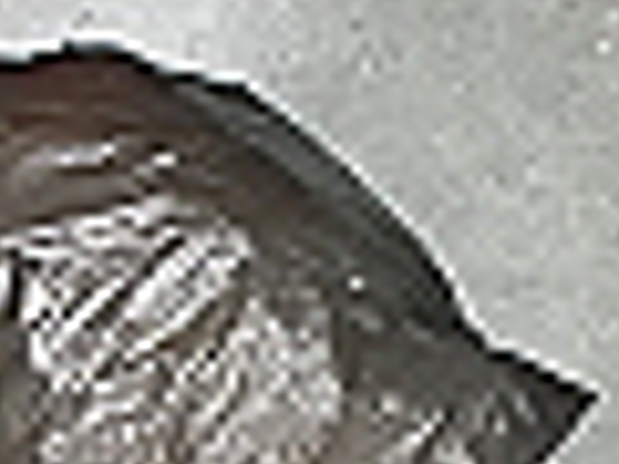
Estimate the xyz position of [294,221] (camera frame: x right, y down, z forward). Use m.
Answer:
(-0.005, -0.004, 0.380)

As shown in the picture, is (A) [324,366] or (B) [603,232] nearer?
(A) [324,366]

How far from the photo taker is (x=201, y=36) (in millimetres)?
595

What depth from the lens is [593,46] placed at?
2.101 ft

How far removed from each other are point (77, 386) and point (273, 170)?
0.116m

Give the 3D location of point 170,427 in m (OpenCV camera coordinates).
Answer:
(-0.050, 0.072, 0.349)

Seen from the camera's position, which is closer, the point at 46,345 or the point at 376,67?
the point at 46,345

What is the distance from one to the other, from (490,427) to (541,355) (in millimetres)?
246

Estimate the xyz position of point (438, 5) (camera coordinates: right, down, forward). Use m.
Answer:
(0.086, -0.149, 0.623)

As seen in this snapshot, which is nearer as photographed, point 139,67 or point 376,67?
point 139,67

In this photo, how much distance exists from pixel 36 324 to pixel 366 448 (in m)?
0.129

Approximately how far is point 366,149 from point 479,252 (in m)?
0.100

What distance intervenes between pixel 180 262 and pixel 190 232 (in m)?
0.013

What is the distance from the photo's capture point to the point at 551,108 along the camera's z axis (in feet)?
2.064

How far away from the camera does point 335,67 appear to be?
0.605 meters

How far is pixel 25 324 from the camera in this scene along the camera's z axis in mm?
356

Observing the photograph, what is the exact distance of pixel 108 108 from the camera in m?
0.388

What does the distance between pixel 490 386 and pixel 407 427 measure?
4.3cm

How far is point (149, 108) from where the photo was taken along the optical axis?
15.43 inches

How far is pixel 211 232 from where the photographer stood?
0.368 m

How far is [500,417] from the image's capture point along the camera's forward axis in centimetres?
37.6
